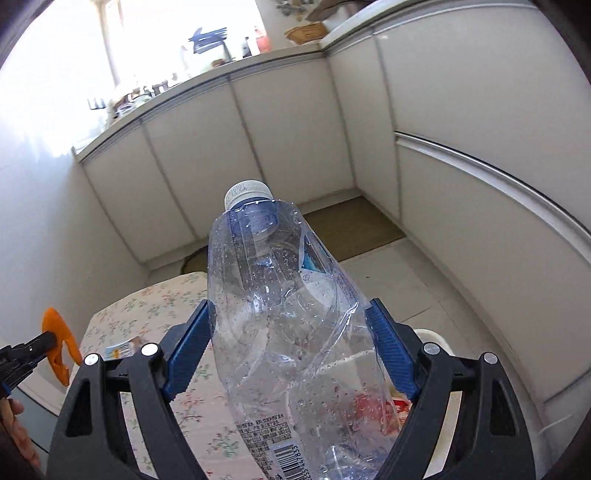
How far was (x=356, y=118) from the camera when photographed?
0.74 m

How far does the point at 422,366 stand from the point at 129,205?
3.833 feet

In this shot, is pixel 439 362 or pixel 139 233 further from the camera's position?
pixel 139 233

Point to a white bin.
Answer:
(436,338)

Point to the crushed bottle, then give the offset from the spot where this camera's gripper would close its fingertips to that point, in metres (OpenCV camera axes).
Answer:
(288, 318), offset (-0.002, -0.005, -0.036)

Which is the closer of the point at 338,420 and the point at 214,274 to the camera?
the point at 338,420

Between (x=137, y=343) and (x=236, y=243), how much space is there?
0.39 metres

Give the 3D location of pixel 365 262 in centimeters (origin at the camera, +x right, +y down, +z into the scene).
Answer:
(25.7, 6.2, 76.2)

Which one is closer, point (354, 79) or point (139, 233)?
point (354, 79)

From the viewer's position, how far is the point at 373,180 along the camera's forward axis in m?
0.82

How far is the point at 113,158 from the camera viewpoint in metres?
0.73

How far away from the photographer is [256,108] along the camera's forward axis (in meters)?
0.78

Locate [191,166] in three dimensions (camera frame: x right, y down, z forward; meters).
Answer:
(-0.420, -0.327, 0.854)

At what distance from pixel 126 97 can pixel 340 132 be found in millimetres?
1410

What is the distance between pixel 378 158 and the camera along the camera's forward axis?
71.4 cm

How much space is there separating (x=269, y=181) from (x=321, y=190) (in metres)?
0.25

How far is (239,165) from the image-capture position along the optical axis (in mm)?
900

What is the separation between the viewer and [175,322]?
1.331 feet

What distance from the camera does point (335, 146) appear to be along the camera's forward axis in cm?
92.1
